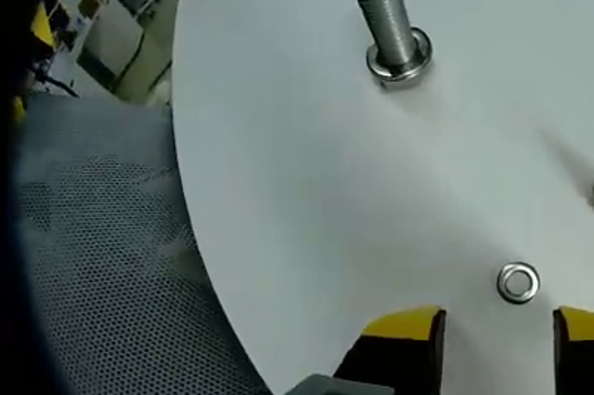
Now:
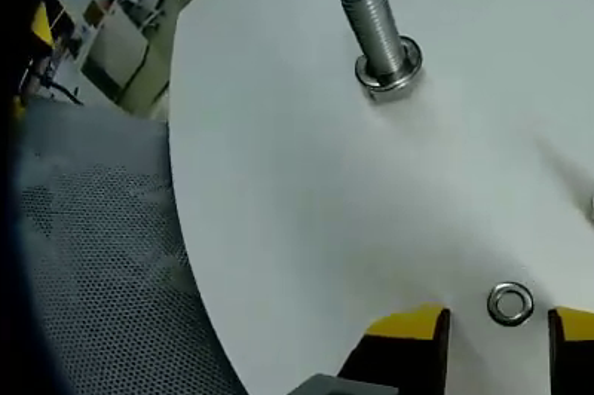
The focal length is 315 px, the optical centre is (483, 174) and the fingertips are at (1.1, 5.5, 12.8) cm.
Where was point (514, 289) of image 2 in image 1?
[523, 269]
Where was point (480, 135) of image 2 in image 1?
[487, 125]
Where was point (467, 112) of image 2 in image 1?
[474, 101]
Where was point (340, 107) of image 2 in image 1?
[347, 97]
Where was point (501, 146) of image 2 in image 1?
[507, 135]
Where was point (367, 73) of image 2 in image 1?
[378, 63]
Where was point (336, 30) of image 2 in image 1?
[339, 19]
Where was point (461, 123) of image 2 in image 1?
[469, 113]
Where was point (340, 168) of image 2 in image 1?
[350, 157]
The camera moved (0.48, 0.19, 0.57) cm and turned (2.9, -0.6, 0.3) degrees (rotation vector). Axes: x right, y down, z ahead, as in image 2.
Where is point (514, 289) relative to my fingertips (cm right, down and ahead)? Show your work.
In image 1: (523, 269)
Lens distortion: too large to triangulate
Estimated depth: about 12.9 cm
Right of the camera: about 1.4 cm
Down from the camera: about 5.0 cm
From the fingertips = (right, down, depth) - fingertips = (1.4, 5.0, 12.9) - (1.1, 5.5, 12.8) = (0.3, -0.5, 0.1) cm
If I closed now, would that point be between the fingertips? yes
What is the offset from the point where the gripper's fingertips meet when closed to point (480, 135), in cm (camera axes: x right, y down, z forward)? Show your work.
In image 1: (487, 125)
Lens distortion: small
Corrected for the turn = (487, 125) rotated by (-2.9, 0.6, -0.3) degrees = (490, 141)
Disparity in x = 490 - 480 = 10 px
Pixels from centre = 490 - 483 = 7 px
Depth = (focal length * move right - pixels from centre * move ahead) / disparity = (315 * 0.48 - 7 * 0.57) / 10 = (151.2 - 3.99) / 10 = 147.21 / 10 = 14.7 cm
Right of the camera = (x - centre x) * depth / focal length = (480 - 483) * 14.7 / 315 = -0.1 cm
Down from the camera = (y - centre y) * depth / focal length = (135 - 174) * 14.7 / 315 = -1.8 cm
From the fingertips = (right, down, depth) - fingertips = (-0.1, -1.8, 14.7) - (1.1, 5.5, 12.8) = (-1.2, -7.3, 1.9) cm
If I closed now, would that point be between the fingertips? no
